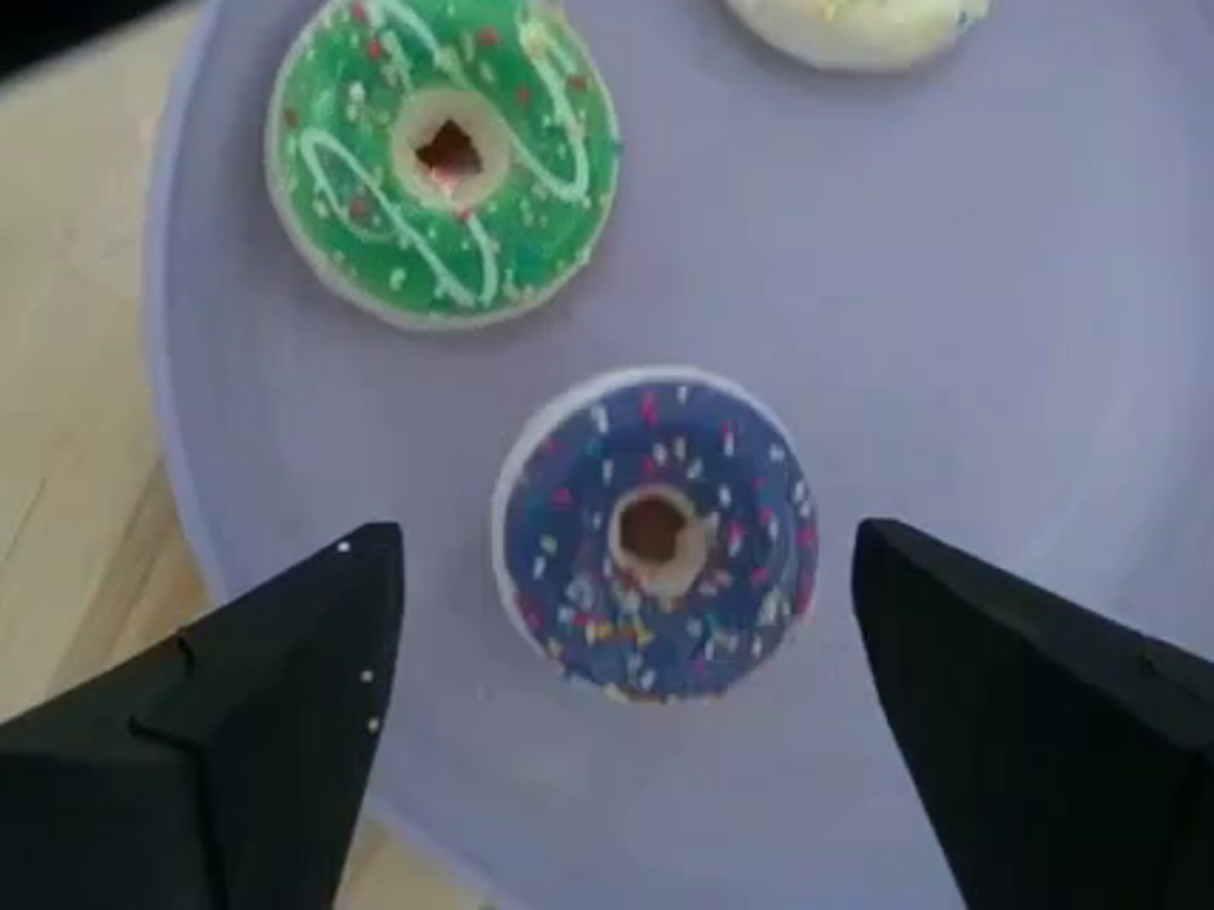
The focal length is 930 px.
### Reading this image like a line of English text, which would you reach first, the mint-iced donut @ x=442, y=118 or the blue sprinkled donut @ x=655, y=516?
The mint-iced donut.

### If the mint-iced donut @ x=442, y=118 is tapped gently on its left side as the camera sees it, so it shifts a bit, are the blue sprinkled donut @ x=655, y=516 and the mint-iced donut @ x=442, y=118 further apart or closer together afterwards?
Closer together.

